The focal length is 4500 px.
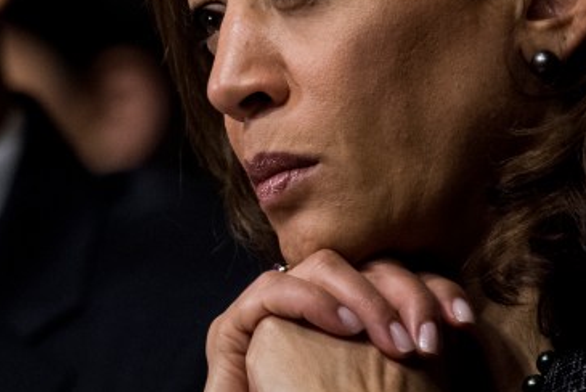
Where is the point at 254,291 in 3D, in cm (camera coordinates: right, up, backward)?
(-4, -9, -416)

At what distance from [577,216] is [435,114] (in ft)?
0.53

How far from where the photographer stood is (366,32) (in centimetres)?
401

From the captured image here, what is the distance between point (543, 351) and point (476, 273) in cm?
9

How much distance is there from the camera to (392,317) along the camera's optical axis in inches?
157

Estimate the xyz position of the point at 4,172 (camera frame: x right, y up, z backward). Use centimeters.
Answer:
(-39, 3, -609)

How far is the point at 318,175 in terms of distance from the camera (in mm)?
4073

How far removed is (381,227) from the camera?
4083 mm

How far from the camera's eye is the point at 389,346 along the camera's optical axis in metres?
3.97

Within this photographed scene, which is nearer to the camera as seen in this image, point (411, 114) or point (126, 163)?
point (411, 114)

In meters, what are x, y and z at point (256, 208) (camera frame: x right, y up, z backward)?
(-0.04, -0.01, -4.68)

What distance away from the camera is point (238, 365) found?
4.18 meters

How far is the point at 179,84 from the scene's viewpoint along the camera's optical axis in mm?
4798

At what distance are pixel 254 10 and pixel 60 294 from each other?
1.55 metres

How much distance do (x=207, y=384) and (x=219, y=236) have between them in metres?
1.24

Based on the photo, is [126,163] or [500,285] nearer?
[500,285]

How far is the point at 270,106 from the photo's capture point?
13.5ft

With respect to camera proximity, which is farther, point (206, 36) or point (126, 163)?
point (126, 163)

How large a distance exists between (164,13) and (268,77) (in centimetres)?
68

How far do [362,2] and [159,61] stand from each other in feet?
16.3

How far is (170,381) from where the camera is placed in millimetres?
5179
